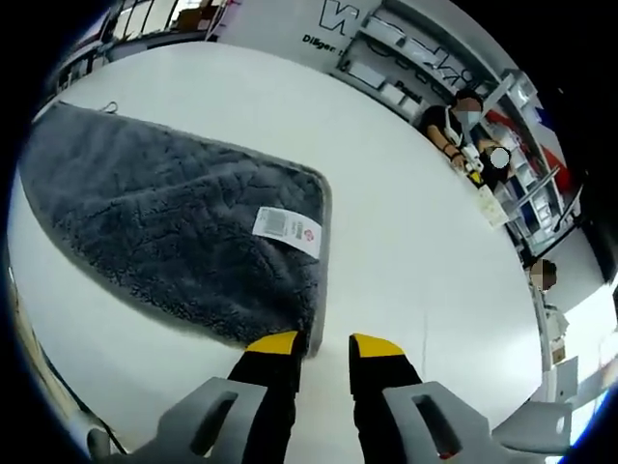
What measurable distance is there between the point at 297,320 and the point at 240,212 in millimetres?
78

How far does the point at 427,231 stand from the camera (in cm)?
28.0

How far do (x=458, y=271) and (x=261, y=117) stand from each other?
1.257 ft

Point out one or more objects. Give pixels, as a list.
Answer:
- white label (288,230)
- towel (145,221)

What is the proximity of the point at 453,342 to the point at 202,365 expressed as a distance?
25.2cm

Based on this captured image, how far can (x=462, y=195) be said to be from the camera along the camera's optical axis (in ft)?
1.817

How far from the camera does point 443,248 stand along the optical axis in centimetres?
28.1

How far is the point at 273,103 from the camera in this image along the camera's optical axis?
0.294 meters

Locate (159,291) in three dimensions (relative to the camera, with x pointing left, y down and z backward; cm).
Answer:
(9.3, 2.9, -8.8)

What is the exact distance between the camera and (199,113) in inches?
7.82

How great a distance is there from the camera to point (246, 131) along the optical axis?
216 millimetres

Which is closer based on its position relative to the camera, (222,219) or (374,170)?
(222,219)

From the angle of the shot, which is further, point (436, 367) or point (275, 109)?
point (275, 109)

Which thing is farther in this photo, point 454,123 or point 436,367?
point 454,123

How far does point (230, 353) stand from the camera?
100 mm

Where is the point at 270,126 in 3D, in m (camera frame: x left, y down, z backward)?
(0.070, -0.161, -0.246)

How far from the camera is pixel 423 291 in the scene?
20.5cm
